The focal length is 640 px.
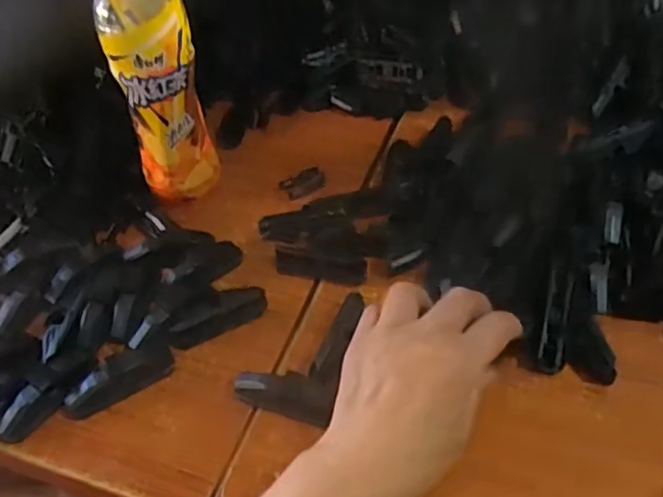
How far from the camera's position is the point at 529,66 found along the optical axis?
2.235 ft

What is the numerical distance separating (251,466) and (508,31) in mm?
531

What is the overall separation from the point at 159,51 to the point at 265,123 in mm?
203

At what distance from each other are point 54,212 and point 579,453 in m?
0.45

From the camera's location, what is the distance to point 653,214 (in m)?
0.48

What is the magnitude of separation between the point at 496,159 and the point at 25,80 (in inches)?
16.86

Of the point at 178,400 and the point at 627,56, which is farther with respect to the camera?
the point at 627,56

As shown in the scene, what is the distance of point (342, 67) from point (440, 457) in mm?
459

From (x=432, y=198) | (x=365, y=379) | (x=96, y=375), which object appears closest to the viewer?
(x=365, y=379)

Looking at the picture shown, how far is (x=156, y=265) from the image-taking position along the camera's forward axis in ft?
1.63

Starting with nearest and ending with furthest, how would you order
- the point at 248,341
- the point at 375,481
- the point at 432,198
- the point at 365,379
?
1. the point at 375,481
2. the point at 365,379
3. the point at 248,341
4. the point at 432,198

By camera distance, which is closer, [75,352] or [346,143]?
[75,352]

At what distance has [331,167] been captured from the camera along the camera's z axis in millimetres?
600

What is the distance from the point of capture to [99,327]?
0.46m

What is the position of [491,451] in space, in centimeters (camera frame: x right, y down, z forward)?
(9.6, 12.2, 38.8)

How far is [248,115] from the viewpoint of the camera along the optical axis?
67.6 cm

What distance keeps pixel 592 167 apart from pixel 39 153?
466mm

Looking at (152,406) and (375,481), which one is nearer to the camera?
(375,481)

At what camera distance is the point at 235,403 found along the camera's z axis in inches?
16.73

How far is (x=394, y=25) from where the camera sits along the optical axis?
0.68 metres

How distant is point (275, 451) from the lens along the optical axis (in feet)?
1.31

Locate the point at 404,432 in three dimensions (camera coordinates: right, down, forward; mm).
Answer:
(38, 97, 340)

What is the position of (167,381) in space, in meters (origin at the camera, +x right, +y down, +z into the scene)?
(-0.114, 0.092, 0.441)
